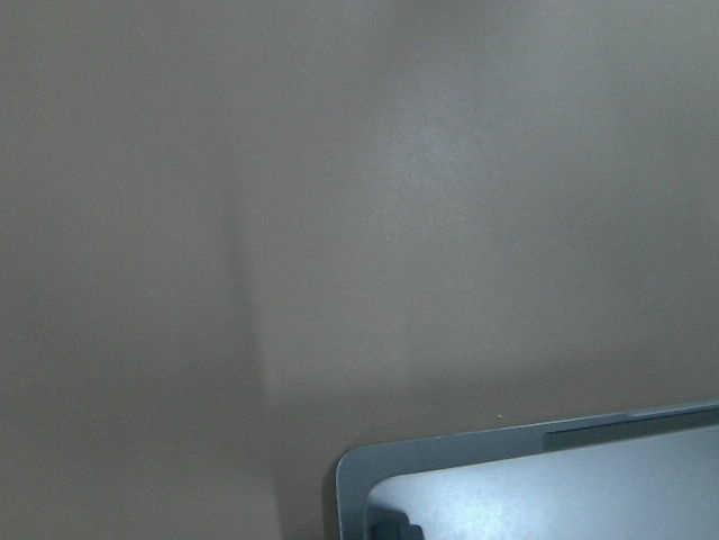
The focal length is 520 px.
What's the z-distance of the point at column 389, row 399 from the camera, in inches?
Approx. 8.1in.
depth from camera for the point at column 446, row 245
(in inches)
Approx. 8.9in.
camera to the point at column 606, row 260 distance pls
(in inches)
Approx. 9.7in.
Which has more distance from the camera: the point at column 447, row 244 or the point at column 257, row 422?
The point at column 447, row 244.
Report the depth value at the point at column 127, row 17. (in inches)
Approx. 8.4in.
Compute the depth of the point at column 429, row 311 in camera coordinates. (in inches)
Approx. 8.6in.
